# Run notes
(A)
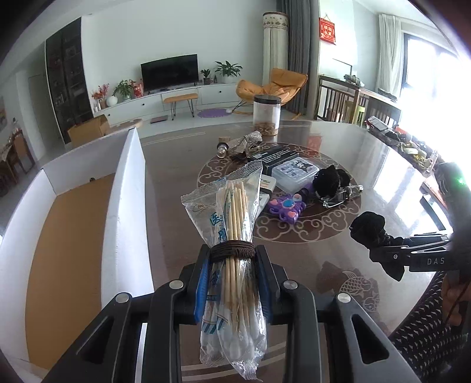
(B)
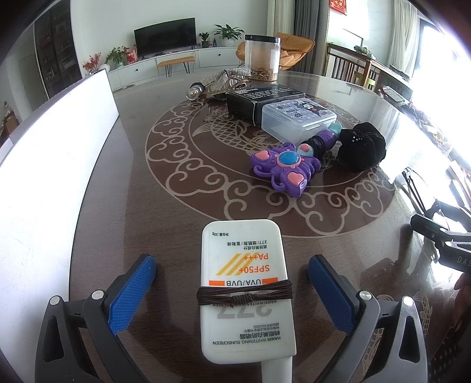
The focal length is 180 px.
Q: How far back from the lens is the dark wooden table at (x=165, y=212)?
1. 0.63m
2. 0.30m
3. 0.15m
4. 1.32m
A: 3
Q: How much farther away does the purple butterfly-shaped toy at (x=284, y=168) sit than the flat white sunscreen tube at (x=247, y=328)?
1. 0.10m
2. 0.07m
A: 2
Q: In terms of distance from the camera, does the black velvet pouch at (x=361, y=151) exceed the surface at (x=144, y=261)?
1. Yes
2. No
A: 1
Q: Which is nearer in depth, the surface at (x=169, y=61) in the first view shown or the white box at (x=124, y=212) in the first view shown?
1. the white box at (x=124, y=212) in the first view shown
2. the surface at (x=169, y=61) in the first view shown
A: 1
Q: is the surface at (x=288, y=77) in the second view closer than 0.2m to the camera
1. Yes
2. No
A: 2
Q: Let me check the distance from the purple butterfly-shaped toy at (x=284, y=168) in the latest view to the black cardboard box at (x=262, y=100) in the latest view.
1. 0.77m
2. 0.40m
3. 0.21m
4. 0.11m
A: 4
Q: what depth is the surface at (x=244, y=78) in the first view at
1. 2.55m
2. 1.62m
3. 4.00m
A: 1
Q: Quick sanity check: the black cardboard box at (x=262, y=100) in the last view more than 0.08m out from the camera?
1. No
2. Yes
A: 2
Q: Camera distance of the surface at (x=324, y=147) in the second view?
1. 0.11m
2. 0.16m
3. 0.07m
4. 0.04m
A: 2
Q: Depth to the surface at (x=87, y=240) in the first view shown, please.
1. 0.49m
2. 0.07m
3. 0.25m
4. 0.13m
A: 3
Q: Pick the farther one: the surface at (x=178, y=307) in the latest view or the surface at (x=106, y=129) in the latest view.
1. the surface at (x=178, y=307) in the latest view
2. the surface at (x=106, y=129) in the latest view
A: 2
